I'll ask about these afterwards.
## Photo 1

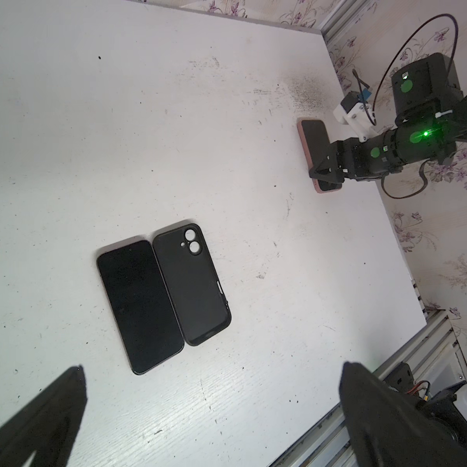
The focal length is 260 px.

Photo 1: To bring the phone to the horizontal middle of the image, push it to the right.
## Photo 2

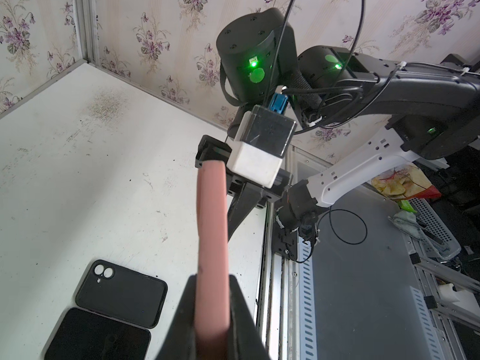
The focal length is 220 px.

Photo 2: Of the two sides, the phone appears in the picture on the left.
